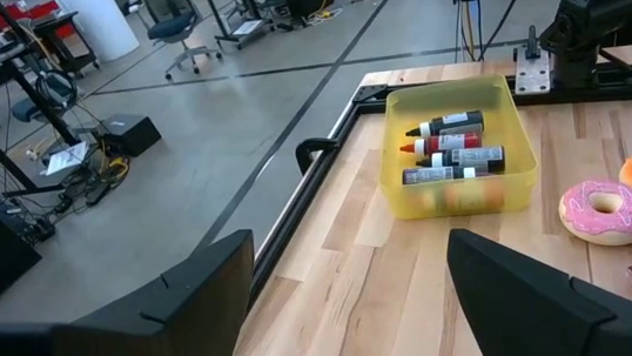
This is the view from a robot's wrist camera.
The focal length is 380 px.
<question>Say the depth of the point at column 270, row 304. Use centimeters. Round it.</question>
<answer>around 48 cm</answer>
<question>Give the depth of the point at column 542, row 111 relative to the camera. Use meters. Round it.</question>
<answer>around 0.60 m</answer>
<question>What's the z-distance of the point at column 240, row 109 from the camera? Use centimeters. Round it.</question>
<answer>around 320 cm</answer>
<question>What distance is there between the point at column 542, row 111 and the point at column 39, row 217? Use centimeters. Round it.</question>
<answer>around 306 cm</answer>
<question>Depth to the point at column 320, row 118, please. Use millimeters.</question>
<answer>around 2675 mm</answer>
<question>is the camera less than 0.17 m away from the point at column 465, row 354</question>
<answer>no</answer>
